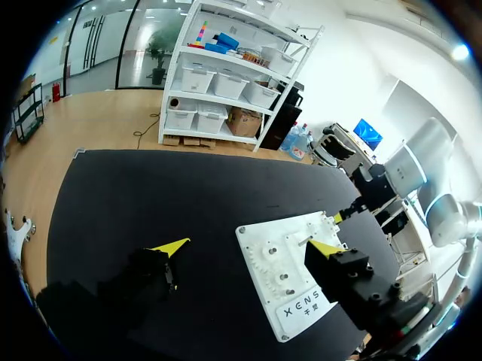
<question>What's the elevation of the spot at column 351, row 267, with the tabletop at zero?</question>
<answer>Its height is 0.22 metres.</answer>
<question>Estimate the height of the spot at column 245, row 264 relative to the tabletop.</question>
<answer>Its height is 0.00 metres.</answer>
